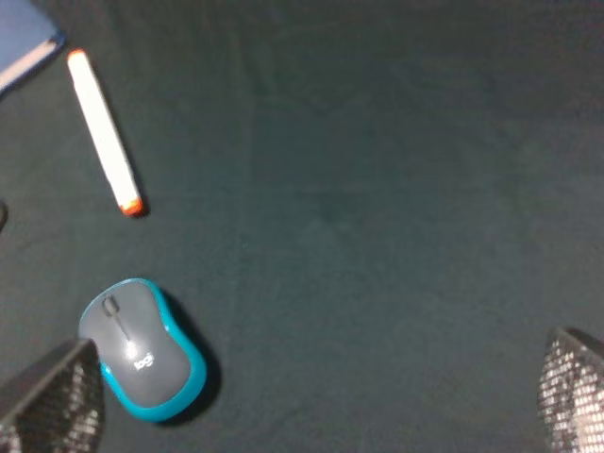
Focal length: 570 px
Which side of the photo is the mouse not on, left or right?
right
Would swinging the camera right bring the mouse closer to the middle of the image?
no
